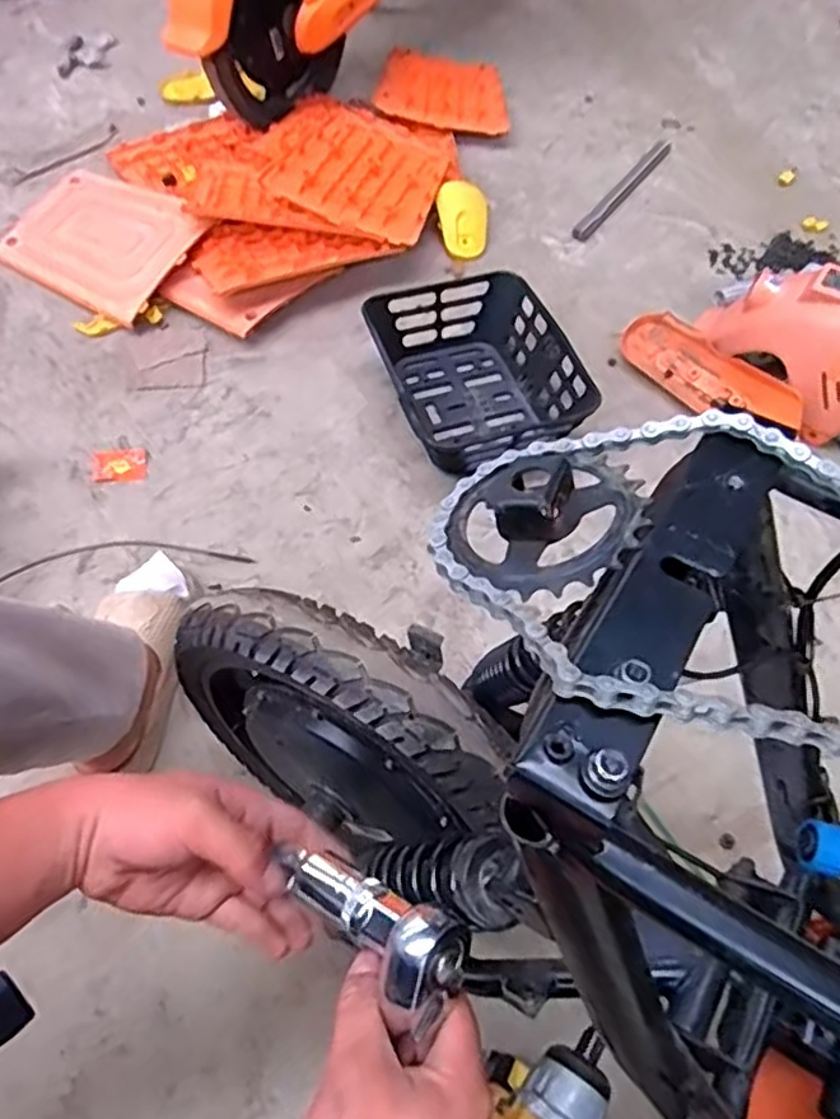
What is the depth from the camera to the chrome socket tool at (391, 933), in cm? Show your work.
Opposite edges: (282, 849), (422, 1063)
True size across the line of sight: about 12.1 cm
Size in pixels = sqrt((422 - 282)^2 + (1063 - 849)^2) = 256 px
Focal length: about 760 px
Distance from the camera = focal length * true size / size in pixels = 760 * 12.1 / 256 = 35.9 cm
